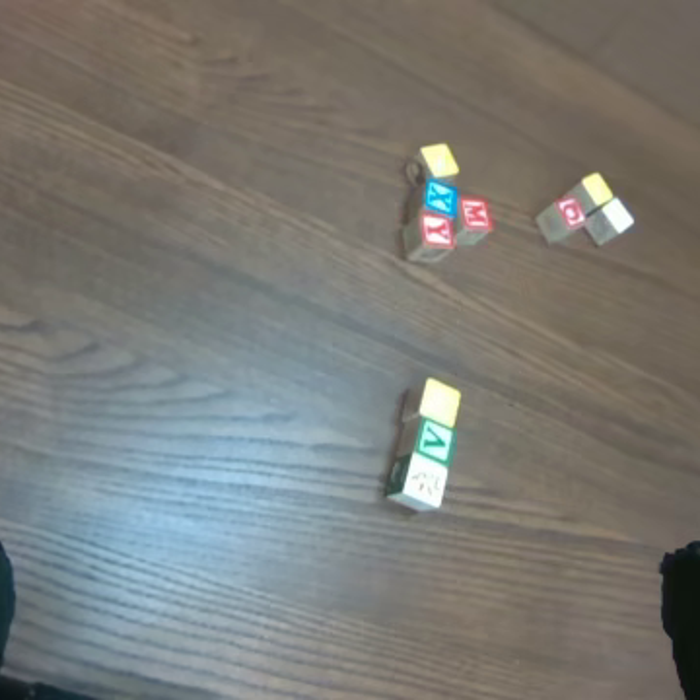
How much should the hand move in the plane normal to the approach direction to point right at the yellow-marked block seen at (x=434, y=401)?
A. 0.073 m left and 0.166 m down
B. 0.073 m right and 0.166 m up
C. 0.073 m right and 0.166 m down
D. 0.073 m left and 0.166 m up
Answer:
C
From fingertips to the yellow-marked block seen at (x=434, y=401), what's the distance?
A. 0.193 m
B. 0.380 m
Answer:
B
